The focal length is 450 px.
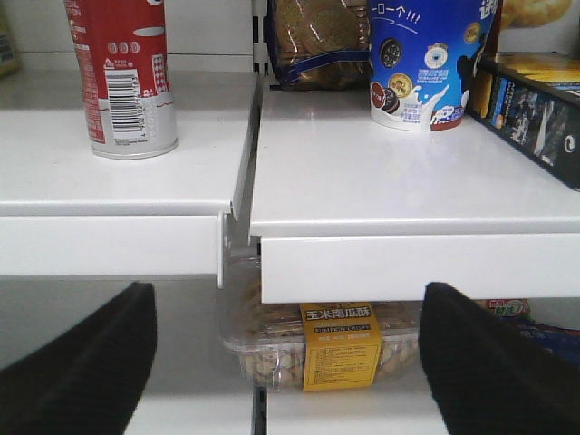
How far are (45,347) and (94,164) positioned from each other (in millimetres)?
195

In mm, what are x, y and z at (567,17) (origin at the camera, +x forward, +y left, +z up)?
(498, -309, 204)

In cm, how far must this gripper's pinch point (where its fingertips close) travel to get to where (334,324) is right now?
33.3

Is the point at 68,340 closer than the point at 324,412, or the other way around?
the point at 68,340

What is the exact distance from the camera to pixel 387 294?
0.20 m

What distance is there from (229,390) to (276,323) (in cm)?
10.5

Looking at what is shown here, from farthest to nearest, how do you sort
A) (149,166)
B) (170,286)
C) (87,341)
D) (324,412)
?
(170,286) > (324,412) > (149,166) > (87,341)

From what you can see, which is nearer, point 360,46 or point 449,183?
point 449,183

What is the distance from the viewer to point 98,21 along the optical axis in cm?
23.5

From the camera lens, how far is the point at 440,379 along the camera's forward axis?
0.11 meters

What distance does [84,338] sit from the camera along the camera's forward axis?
8.6 cm

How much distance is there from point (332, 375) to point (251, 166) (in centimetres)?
27.4

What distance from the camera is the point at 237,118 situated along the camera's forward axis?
1.154ft

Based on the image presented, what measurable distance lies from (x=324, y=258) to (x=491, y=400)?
0.11m

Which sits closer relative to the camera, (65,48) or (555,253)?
(555,253)

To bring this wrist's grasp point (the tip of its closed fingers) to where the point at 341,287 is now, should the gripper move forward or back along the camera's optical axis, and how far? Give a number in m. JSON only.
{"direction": "forward", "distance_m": 0.074}

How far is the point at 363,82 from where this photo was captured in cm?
42.7

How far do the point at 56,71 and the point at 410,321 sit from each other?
0.47 metres

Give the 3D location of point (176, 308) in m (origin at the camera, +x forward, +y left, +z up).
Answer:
(0.604, 0.151, -0.144)

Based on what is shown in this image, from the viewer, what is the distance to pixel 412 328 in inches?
17.42

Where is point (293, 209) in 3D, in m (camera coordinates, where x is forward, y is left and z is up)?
(0.209, -0.002, -0.004)

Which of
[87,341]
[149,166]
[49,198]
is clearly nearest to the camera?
[87,341]

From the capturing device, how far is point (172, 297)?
62.3 cm

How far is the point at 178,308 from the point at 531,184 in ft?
1.59

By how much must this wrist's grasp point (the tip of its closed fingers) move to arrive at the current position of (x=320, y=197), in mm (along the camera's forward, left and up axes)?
(101, -16, 32)

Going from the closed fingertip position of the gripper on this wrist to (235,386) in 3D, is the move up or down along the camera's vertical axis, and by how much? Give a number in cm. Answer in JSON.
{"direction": "down", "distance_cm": 17.1}

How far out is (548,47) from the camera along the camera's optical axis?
507 millimetres
